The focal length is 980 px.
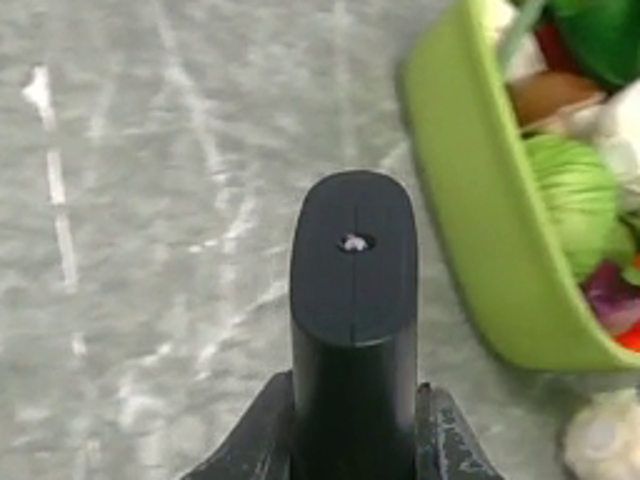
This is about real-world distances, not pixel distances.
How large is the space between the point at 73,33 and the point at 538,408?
1.205 feet

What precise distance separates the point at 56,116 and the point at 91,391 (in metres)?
0.115

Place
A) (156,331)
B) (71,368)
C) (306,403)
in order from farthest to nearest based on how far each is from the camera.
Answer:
(156,331)
(71,368)
(306,403)

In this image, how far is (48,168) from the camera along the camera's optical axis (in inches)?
15.41

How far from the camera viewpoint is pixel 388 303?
3.97 inches

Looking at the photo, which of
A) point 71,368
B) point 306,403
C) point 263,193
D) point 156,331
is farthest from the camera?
point 263,193

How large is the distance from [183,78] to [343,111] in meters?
0.130

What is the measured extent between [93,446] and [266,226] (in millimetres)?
160

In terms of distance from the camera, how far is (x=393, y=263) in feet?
0.351

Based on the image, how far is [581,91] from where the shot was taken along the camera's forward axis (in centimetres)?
62.1

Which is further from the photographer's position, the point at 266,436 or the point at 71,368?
the point at 71,368

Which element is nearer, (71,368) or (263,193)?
(71,368)

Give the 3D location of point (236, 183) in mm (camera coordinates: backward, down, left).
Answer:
(-477, -26, 39)

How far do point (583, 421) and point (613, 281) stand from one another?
0.303 ft

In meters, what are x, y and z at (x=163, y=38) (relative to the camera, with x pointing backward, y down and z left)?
(-0.480, -0.095, 0.073)

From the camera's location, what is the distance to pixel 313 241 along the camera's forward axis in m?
0.111

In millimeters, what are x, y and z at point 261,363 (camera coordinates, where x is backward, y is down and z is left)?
(-439, 55, 25)

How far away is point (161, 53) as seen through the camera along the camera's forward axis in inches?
18.65

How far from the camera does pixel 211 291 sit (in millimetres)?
432

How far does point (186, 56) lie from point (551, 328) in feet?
0.830

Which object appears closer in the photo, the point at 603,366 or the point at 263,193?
the point at 263,193

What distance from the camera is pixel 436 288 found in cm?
58.4

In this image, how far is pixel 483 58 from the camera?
1.888 feet
